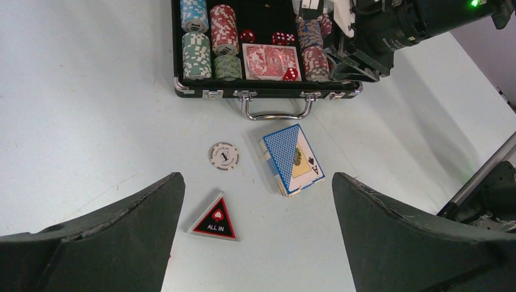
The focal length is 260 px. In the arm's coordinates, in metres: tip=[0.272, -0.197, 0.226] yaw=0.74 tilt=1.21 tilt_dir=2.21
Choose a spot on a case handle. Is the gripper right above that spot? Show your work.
Case handle: pixel (244, 97)
Going straight down, the gripper lands at: (218, 209)
Error right in the picture ≈ 0.027 m
Error up in the picture ≈ 0.154 m
Picture right, in the arm's axes = (cos(yaw), sin(yaw)) = (cos(0.74), sin(0.74)) = (0.738, 0.674)
Picture up, in the arm's axes = (-sin(yaw), cos(yaw)) = (-0.674, 0.738)
Move = error right · picture right + error up · picture up = 0.027 · (0.738, 0.674) + 0.154 · (-0.674, 0.738) = (-0.084, 0.132) m
Target = tip + move = (0.272, -0.197) + (-0.084, 0.132) = (0.188, -0.065) m
Distance to move = √((-0.084)² + 0.132²) = 0.156 m
Lined up (within 0.02 m)? 0.156 ≥ 0.02, so no
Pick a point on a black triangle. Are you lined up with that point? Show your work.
Black triangle: pixel (212, 226)
Going straight down, the gripper lands at: (218, 209)
Error right in the picture ≈ -0.008 m
Error up in the picture ≈ -0.022 m
Picture right, in the arm's axes = (cos(yaw), sin(yaw)) = (cos(0.74), sin(0.74)) = (0.738, 0.674)
Picture up, in the arm's axes = (-sin(yaw), cos(yaw)) = (-0.674, 0.738)
Move = error right · picture right + error up · picture up = -0.008 · (0.738, 0.674) + (-0.022) · (-0.674, 0.738) = (0.009, -0.022) m
Target = tip + move = (0.272, -0.197) + (0.009, -0.022) = (0.281, -0.219) m
Distance to move = √(0.009² + (-0.022)²) = 0.024 m
Lined up (within 0.02 m)? 0.024 ≥ 0.02, so no
